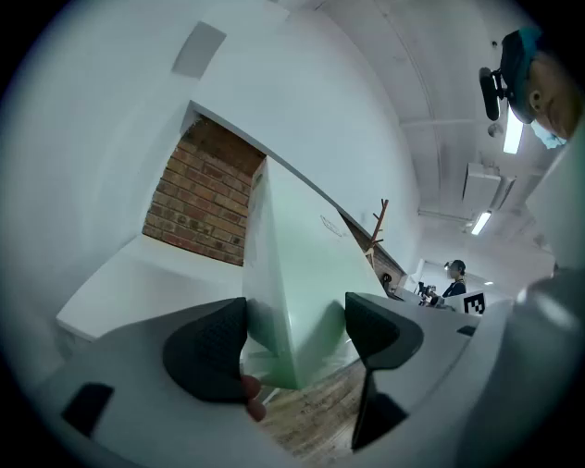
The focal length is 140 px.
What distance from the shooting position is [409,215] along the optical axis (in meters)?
2.190

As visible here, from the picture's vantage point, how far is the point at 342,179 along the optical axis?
94.1 cm

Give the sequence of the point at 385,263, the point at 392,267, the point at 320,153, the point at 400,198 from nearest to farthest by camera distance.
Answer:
1. the point at 320,153
2. the point at 400,198
3. the point at 385,263
4. the point at 392,267

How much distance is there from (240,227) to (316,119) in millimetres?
801

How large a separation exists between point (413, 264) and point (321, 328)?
5.391 meters

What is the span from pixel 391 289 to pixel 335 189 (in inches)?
125.95

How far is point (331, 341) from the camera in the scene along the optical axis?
72 millimetres

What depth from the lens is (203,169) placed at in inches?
23.78

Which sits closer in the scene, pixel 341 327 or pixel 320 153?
pixel 341 327

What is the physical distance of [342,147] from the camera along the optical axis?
0.874 meters

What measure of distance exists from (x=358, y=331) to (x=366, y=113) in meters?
1.564

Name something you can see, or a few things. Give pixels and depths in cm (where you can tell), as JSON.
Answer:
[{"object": "board", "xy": [302, 265], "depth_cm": 9.6}, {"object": "table", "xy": [136, 284]}]

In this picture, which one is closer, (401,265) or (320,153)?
(320,153)

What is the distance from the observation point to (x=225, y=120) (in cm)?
48.3

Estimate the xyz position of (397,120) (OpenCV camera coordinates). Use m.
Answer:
(1.421, -1.526, 1.299)

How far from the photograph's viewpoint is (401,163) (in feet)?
5.023

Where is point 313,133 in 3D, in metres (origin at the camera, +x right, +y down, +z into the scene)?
(0.123, -0.596, 0.720)

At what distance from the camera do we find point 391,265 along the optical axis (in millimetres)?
2500
